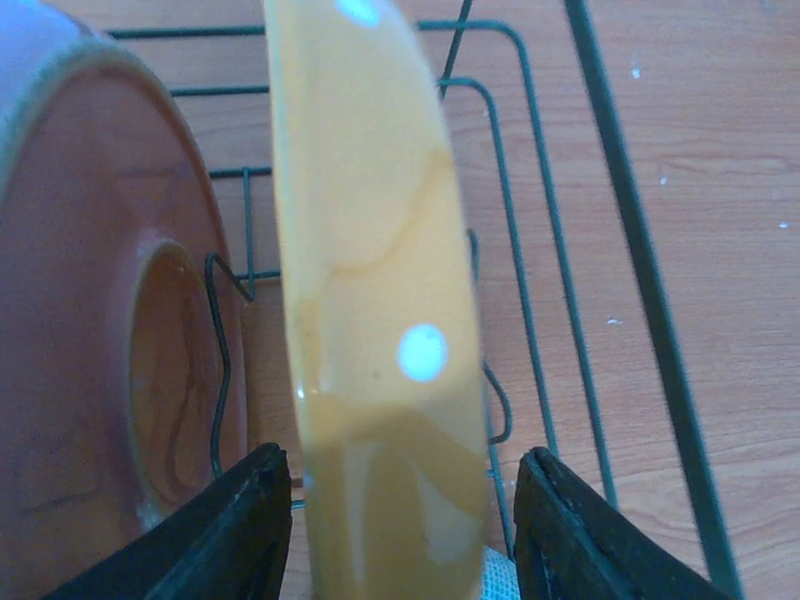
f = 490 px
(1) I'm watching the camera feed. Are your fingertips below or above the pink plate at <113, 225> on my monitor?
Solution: below
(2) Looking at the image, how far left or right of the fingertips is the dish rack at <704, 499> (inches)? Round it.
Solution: right by 6 inches
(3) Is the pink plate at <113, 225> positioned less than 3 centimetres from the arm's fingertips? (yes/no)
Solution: no
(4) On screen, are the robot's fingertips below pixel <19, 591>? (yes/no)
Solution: no
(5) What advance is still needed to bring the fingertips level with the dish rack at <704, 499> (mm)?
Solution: 100 millimetres
